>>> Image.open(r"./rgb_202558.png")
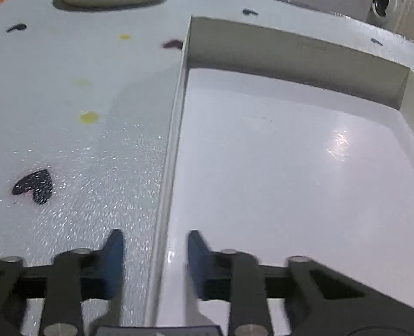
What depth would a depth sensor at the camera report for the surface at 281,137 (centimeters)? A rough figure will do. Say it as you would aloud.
twenty-six centimetres

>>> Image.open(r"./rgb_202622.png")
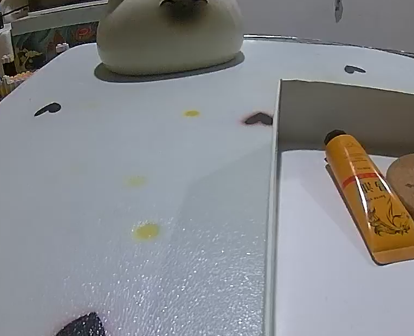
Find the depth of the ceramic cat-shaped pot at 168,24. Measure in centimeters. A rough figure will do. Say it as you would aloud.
forty-two centimetres

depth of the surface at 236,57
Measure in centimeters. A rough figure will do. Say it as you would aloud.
fifty centimetres

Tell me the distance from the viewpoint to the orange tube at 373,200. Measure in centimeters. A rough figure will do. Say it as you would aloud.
twenty-two centimetres

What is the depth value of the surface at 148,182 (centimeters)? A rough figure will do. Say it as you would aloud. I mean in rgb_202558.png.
twenty-one centimetres

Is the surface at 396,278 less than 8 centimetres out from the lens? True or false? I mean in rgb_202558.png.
false

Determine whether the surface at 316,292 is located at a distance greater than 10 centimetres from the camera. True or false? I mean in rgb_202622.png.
true

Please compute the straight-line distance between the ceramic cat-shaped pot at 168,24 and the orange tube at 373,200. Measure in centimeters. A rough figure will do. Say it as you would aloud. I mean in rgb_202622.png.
thirty centimetres

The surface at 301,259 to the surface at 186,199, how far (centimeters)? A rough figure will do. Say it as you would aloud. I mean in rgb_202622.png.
eight centimetres

